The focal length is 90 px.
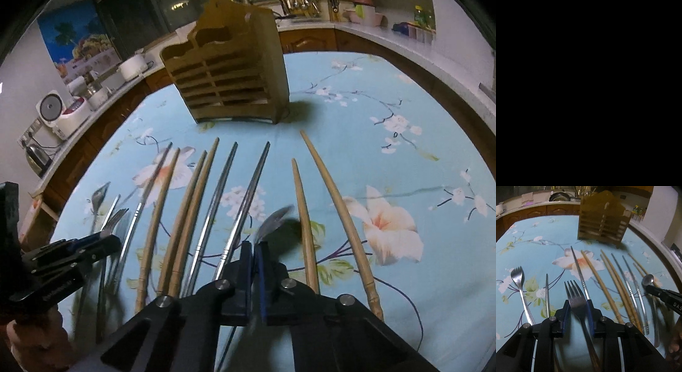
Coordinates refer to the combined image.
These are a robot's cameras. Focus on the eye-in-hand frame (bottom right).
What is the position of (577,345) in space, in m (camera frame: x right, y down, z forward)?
(-0.012, 0.094, 0.098)

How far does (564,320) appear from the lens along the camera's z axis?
0.075m

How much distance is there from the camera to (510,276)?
0.429ft

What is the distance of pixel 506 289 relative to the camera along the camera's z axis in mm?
114

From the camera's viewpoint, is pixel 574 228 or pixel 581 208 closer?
pixel 581 208

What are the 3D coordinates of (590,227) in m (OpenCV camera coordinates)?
(0.007, -0.151, 0.227)

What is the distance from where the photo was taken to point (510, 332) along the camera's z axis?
75 millimetres

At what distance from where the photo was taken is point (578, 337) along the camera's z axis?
10.6 centimetres

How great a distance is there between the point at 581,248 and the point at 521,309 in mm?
205

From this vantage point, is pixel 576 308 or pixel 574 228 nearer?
pixel 576 308

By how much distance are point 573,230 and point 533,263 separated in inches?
8.11

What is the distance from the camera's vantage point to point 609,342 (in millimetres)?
49

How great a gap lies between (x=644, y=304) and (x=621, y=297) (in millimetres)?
67

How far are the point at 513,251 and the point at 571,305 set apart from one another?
0.762ft

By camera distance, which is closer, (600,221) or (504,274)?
(504,274)

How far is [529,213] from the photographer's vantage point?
0.737m

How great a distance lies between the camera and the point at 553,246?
0.214m

